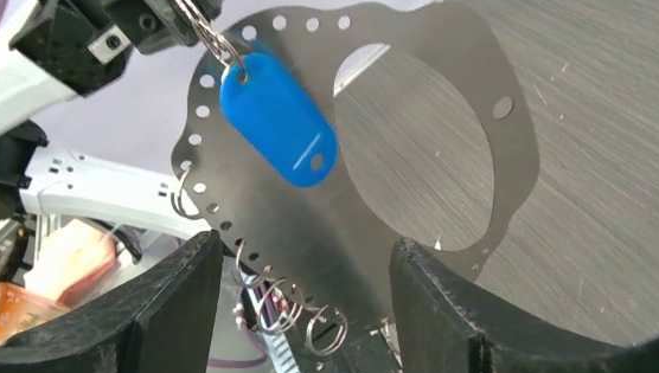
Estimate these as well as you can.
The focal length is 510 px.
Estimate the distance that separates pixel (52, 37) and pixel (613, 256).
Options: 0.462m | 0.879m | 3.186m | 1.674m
0.462m
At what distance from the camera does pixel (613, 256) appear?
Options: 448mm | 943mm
448mm
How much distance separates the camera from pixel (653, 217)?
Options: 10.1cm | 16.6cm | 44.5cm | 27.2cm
44.5cm
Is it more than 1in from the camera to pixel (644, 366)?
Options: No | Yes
Yes
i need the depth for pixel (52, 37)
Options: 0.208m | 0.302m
0.302m
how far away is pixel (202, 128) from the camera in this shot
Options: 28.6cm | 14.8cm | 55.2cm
14.8cm
